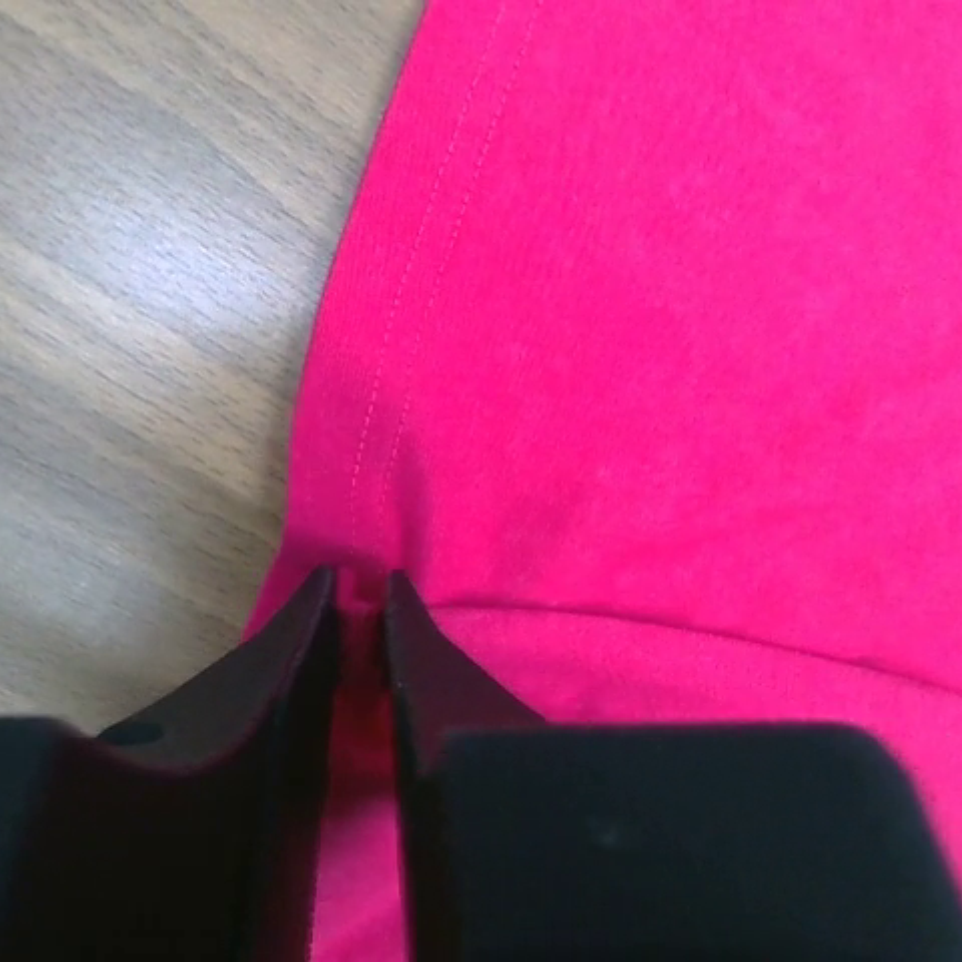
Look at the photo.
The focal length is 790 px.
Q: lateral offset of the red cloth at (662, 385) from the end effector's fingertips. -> Right 6.1 cm
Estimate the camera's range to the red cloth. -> About 15.7 cm
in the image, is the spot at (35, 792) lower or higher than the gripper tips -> Lower
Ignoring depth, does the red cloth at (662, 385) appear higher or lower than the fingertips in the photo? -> Higher
